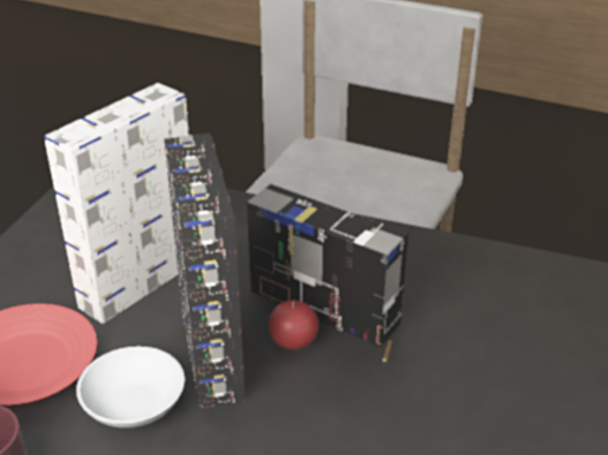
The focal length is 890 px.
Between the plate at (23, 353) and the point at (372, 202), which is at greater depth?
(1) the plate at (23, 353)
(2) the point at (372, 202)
(2) the point at (372, 202)
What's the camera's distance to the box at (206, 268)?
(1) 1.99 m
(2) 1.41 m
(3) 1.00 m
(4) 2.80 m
(3) 1.00 m
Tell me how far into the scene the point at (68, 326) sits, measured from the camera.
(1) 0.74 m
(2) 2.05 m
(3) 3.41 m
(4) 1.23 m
(4) 1.23 m
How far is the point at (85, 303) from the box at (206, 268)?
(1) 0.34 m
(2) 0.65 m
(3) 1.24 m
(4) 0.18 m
(1) 0.34 m
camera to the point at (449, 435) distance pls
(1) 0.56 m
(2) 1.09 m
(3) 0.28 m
(2) 1.09 m
